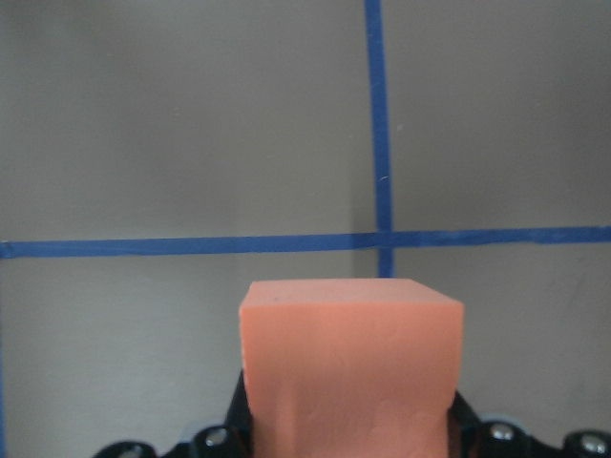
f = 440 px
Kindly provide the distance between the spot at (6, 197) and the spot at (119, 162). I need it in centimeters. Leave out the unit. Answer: 7.4
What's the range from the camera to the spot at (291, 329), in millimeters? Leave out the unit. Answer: 120
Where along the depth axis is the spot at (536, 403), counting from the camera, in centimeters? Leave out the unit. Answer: 26.6
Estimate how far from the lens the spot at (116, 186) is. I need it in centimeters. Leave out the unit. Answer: 27.0
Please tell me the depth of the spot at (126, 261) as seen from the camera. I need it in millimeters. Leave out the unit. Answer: 270
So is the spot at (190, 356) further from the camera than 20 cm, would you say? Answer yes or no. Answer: Yes
